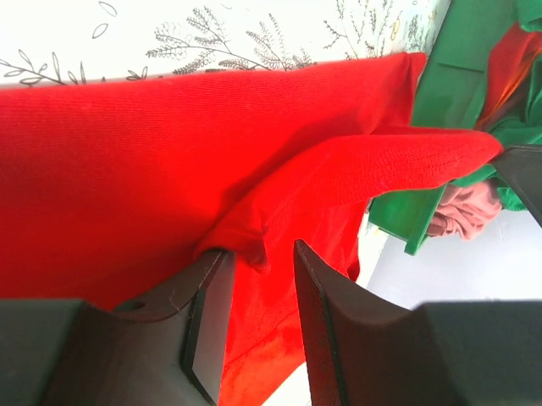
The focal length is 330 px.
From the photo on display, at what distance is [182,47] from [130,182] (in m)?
0.04

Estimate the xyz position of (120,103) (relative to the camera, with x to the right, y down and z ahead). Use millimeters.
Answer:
(-37, -26, 85)

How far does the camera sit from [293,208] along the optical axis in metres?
0.16

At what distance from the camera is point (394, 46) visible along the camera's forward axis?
237 mm

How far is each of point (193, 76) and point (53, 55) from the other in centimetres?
3.9

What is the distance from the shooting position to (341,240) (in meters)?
0.30

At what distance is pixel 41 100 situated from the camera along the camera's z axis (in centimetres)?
7.1

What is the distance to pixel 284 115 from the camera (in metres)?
0.14

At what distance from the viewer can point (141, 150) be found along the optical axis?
94mm

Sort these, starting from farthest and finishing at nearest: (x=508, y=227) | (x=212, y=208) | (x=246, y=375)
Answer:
(x=508, y=227)
(x=246, y=375)
(x=212, y=208)

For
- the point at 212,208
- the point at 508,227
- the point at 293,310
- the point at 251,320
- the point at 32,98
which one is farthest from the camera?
the point at 508,227

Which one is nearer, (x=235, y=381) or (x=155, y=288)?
(x=155, y=288)

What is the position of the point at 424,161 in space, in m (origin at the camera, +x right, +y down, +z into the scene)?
(0.078, -0.022, 0.161)

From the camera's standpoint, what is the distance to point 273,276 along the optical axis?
0.635 ft

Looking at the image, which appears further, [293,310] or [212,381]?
[293,310]

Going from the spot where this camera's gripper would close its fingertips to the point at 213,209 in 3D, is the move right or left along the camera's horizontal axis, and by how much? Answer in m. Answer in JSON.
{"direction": "left", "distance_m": 0.019}

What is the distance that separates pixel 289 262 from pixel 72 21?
15.8cm

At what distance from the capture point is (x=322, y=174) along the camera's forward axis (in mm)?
155

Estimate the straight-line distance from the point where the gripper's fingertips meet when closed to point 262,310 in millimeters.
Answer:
71

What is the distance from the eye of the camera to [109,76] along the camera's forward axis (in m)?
0.08

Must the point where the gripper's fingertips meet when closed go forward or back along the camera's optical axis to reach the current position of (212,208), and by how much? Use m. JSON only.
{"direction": "back", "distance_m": 0.018}

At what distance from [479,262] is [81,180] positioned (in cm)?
60.2

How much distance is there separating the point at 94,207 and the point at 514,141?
32.9cm

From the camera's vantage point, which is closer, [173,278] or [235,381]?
[173,278]

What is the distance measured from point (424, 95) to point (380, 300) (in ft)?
1.01

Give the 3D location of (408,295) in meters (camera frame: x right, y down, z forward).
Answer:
(0.256, 0.159, 0.585)

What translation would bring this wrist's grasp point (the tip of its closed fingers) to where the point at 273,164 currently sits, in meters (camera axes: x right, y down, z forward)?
(0.006, -0.037, 0.003)
